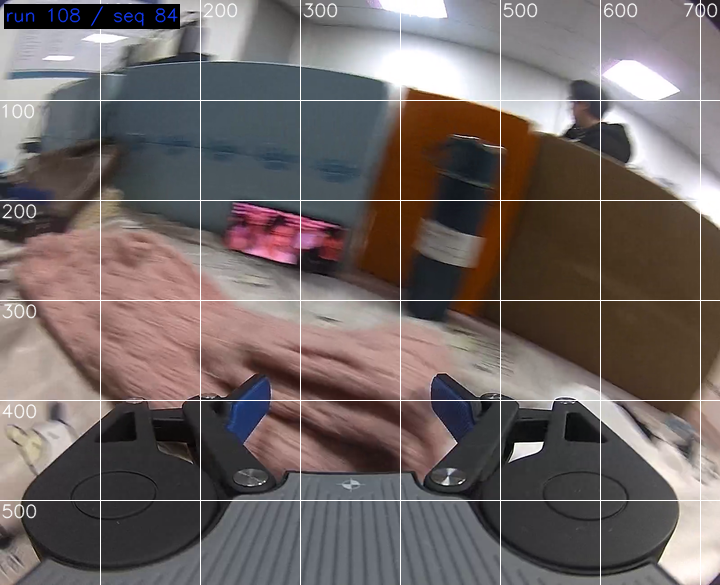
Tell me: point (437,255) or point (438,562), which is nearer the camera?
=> Point (438,562).
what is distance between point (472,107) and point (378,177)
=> Approx. 6.5 inches.
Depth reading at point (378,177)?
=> Approx. 17.5 inches.
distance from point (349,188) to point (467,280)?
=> Approx. 7.9 inches.
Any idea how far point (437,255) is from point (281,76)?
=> Approx. 12.6 inches.
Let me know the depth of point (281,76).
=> Approx. 14.9 inches.
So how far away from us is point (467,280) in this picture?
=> Approx. 17.0 inches.
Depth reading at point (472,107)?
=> Approx. 14.4 inches.
